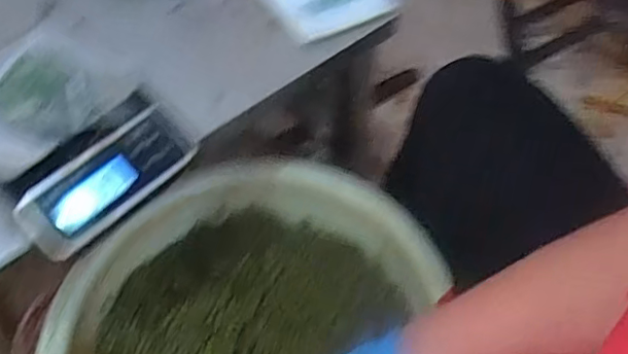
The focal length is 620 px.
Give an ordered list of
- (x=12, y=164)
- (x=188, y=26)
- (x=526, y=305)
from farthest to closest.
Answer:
1. (x=188, y=26)
2. (x=12, y=164)
3. (x=526, y=305)

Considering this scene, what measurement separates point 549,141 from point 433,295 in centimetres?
21.5

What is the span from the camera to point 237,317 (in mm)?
623

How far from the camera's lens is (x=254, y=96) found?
58.9 cm

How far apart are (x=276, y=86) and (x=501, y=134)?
258 mm

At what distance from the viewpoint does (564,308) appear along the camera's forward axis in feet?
1.38

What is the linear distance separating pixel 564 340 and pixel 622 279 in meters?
0.06

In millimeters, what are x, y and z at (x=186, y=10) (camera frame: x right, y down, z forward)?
(-141, -183, 674)

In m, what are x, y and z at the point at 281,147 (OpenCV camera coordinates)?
(-0.056, -0.051, 1.058)

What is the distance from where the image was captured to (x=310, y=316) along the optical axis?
62.6cm

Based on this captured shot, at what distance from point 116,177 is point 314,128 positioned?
1.916ft

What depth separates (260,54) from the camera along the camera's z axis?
0.62m

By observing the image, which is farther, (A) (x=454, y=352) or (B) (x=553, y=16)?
(B) (x=553, y=16)

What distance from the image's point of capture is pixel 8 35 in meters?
0.66

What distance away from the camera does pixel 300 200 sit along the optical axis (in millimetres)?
688

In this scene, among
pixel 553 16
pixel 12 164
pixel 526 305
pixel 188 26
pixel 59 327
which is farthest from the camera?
pixel 553 16

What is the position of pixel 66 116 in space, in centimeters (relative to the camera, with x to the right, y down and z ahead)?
(-20.5, -5.0, 50.6)

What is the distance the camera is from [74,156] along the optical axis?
50.9 centimetres

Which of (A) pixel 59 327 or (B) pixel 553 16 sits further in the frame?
(B) pixel 553 16

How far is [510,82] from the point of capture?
626 mm

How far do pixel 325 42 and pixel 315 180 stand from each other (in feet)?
0.48

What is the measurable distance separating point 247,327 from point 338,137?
20.76 inches

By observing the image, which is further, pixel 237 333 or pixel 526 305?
pixel 237 333
